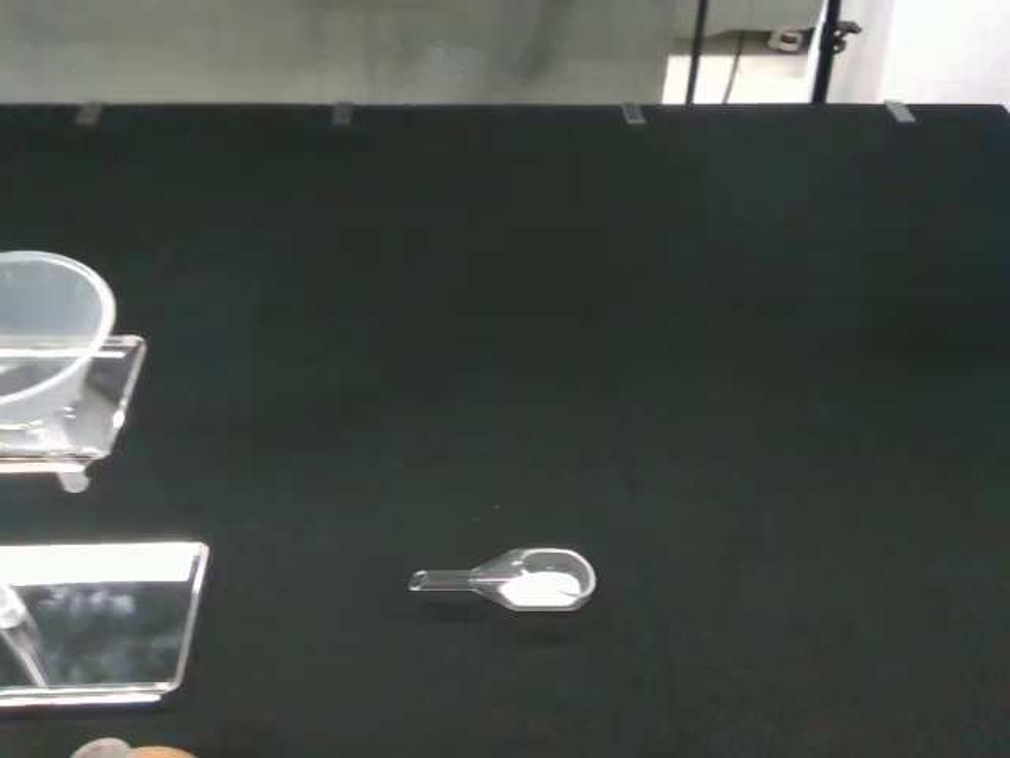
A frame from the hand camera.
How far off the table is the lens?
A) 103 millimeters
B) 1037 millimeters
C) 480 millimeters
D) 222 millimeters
C) 480 millimeters
